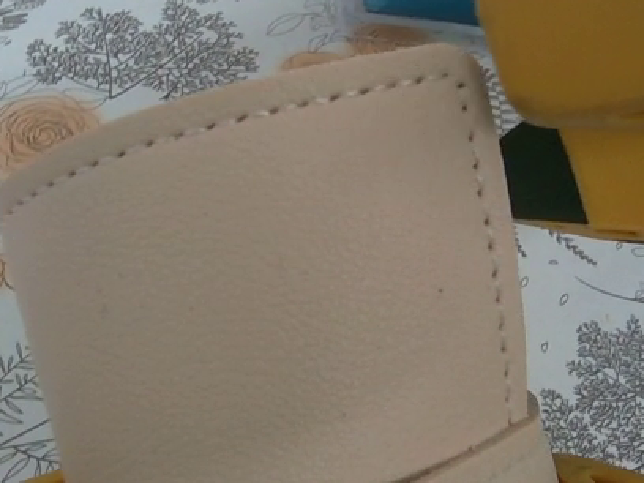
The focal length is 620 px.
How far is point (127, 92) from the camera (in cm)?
23.2
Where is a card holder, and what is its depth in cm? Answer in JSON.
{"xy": [265, 335], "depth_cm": 5.8}
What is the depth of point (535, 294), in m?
0.221
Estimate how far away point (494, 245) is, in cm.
6.7
